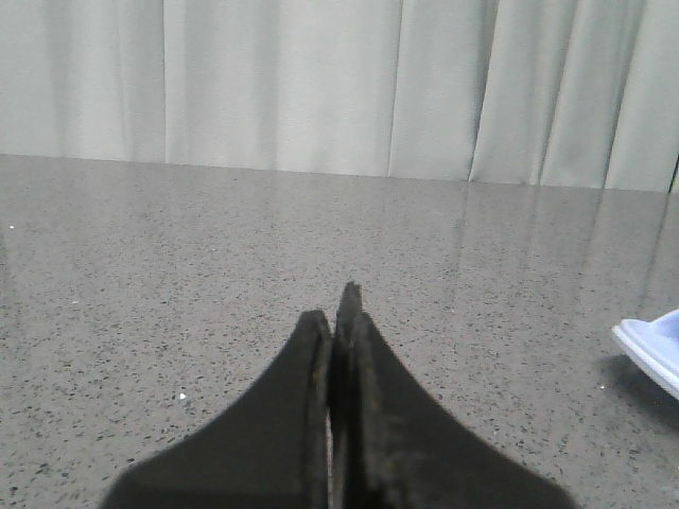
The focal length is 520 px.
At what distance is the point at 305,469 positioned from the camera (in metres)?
0.061

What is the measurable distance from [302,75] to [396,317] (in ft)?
1.524

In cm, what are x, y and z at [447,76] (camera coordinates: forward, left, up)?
(72.1, -14.7, 21.3)

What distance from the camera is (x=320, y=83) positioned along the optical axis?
2.368 ft

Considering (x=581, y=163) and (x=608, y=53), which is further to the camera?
(x=581, y=163)

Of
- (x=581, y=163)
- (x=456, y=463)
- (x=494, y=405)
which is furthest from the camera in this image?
(x=581, y=163)

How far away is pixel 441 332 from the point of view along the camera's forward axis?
33.7 cm

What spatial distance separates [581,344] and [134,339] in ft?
0.908

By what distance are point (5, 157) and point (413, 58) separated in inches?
23.09

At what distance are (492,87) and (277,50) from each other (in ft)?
0.979

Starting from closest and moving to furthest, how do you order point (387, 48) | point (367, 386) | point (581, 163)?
point (367, 386) → point (387, 48) → point (581, 163)

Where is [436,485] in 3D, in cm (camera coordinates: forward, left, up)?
(5.9, -1.1, -2.9)

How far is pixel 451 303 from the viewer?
0.379 meters

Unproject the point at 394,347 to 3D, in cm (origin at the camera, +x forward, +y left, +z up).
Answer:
(31.6, -3.3, -7.1)

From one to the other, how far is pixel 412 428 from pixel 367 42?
69.3cm

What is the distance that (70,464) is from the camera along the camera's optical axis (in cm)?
21.7

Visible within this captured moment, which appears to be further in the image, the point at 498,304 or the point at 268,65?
the point at 268,65

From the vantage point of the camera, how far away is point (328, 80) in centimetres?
72.0

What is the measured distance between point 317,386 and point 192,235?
41.5cm

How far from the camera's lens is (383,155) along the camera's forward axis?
0.757 m

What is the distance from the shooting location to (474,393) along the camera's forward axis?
0.912 feet

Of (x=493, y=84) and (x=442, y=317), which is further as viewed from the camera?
(x=493, y=84)

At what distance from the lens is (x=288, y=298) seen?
0.371 meters
